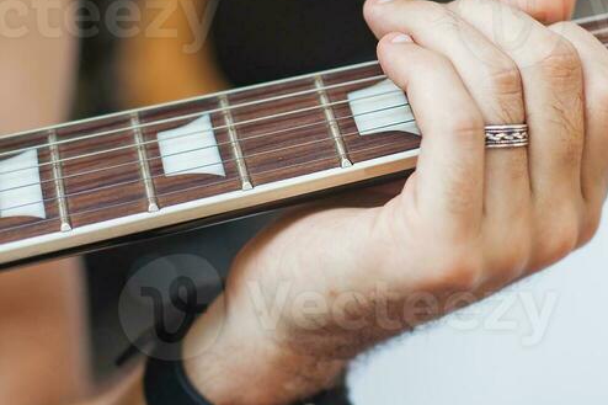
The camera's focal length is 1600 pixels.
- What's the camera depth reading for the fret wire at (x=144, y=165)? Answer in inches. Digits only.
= 19.2
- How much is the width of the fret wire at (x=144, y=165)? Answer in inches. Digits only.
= 0.1
